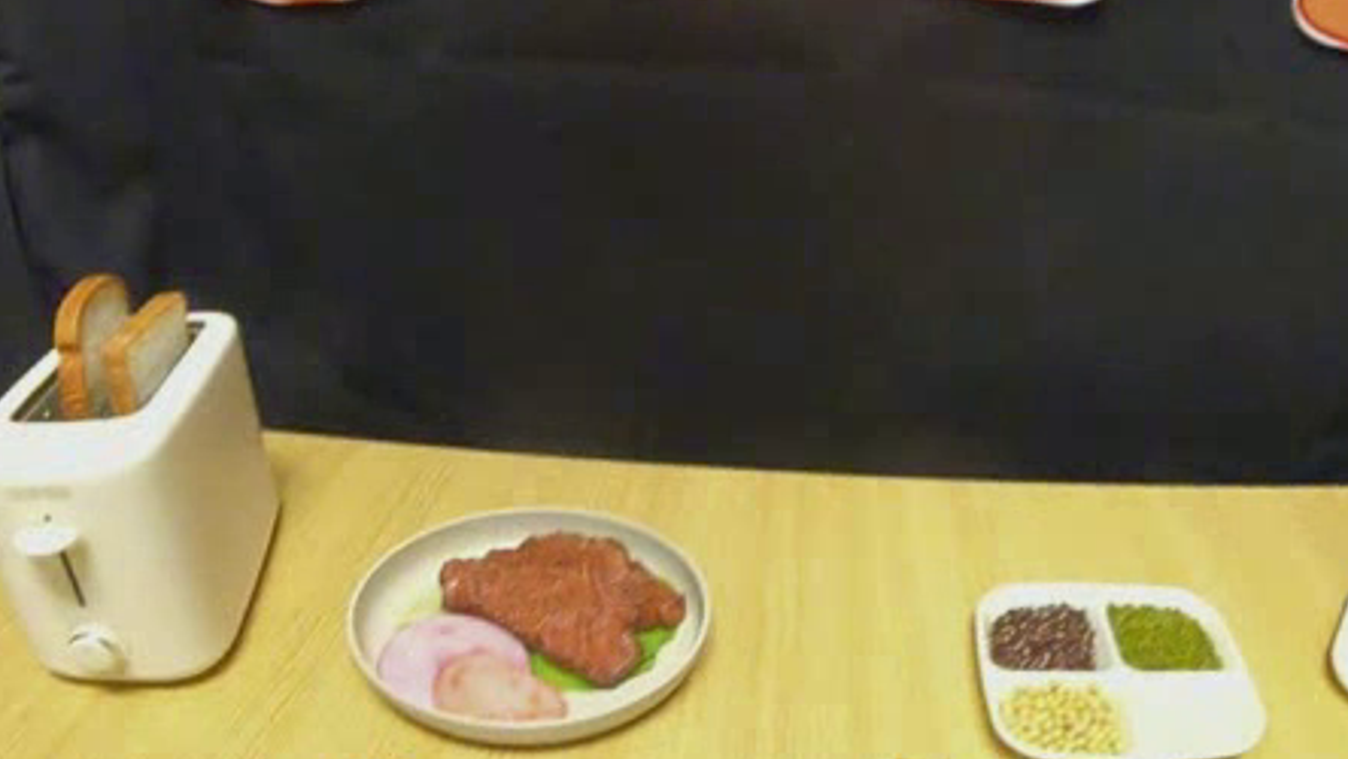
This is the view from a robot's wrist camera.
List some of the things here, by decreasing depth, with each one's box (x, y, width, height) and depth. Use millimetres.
white divided dish: [346, 507, 364, 240]; 578 mm
cooked meat: [440, 531, 246, 155]; 540 mm
bread slice: [52, 273, 79, 146]; 492 mm
bread slice: [91, 291, 97, 125]; 478 mm

